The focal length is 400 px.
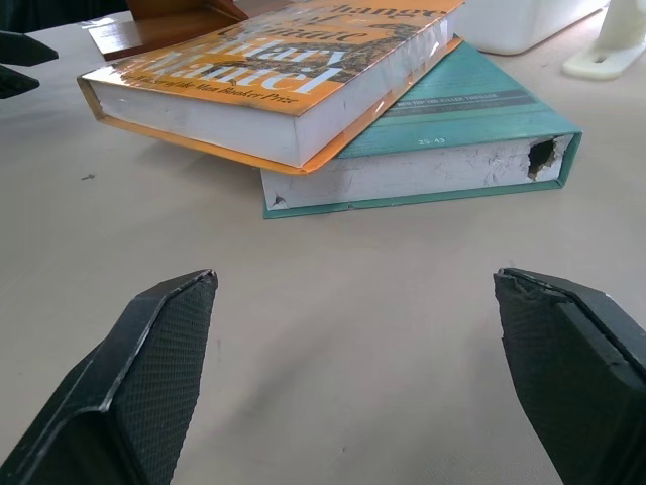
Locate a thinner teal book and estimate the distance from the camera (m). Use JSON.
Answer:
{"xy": [454, 152], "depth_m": 0.183}

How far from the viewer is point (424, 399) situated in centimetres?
11.3

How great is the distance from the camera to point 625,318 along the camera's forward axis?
6.7 centimetres

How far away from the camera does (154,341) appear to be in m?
0.067

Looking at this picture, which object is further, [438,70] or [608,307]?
[438,70]

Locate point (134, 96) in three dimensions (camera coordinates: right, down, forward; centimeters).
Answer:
(-9.6, -7.6, 20.5)

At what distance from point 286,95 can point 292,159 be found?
0.088 ft

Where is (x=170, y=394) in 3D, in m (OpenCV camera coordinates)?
(-0.027, 0.028, 0.071)

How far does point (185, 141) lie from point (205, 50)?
0.222 feet

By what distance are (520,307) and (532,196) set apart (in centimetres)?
12.0

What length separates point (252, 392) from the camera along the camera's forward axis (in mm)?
119

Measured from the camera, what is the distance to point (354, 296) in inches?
5.78

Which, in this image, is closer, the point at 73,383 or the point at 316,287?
the point at 73,383

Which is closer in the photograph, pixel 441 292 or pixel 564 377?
pixel 564 377

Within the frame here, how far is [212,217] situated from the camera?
19.3 cm

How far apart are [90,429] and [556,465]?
3.12 inches

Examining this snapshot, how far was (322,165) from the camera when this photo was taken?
0.169m

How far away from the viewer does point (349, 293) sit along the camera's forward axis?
0.148 m
